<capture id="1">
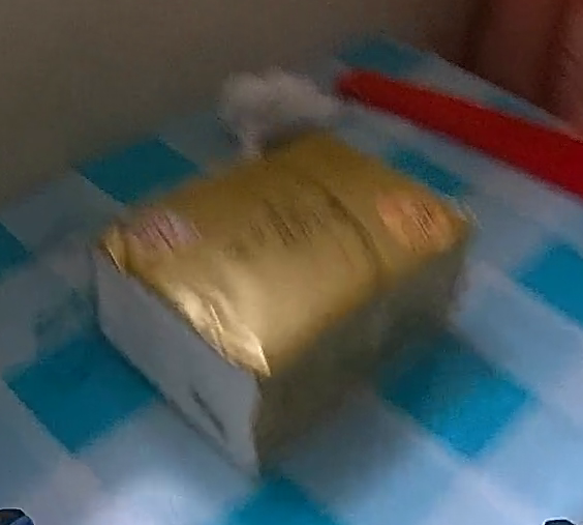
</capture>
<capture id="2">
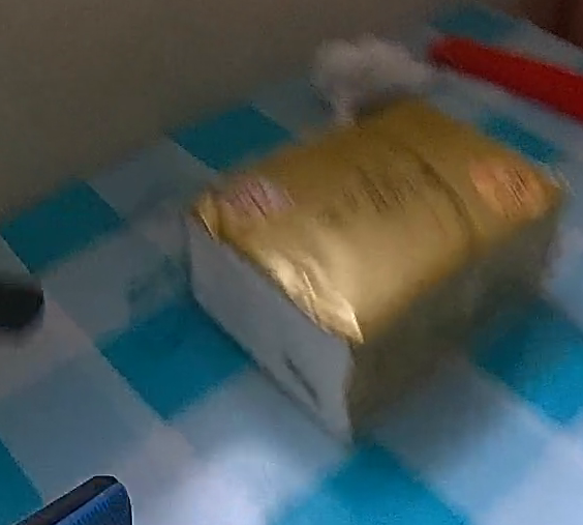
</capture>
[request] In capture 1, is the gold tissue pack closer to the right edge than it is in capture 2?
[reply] No
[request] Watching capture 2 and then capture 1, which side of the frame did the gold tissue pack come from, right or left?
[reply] Right
